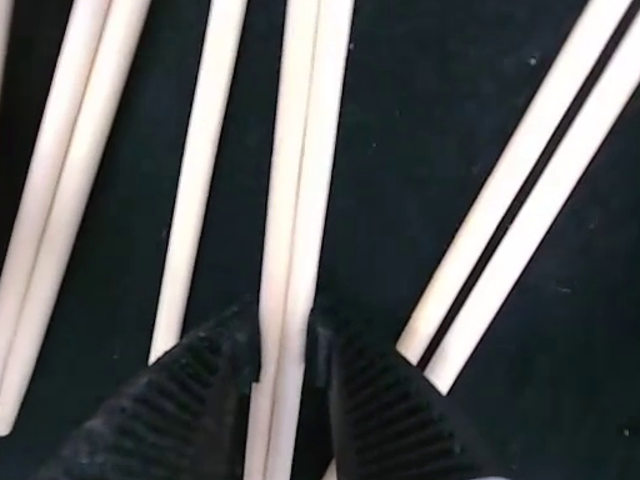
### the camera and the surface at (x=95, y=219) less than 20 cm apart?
yep

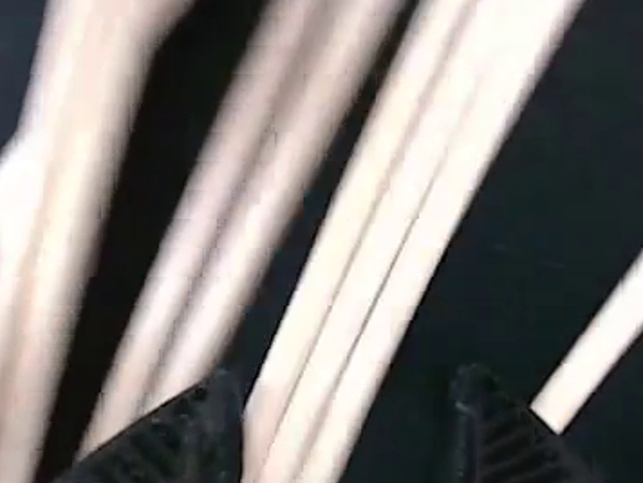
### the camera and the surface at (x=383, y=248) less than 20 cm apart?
yep

